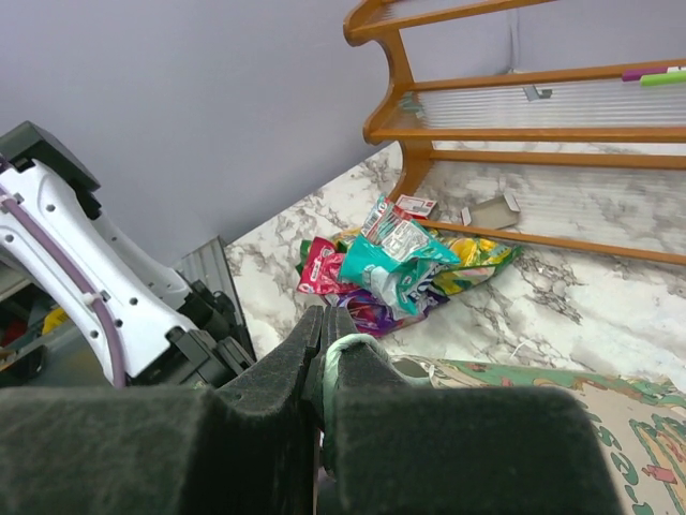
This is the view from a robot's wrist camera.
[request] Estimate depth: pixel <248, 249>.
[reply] 33.1 inches
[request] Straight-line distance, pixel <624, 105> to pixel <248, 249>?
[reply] 25.5 inches
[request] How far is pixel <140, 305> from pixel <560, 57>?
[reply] 33.8 inches
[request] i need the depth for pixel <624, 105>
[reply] 18.4 inches
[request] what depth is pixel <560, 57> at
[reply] 31.5 inches
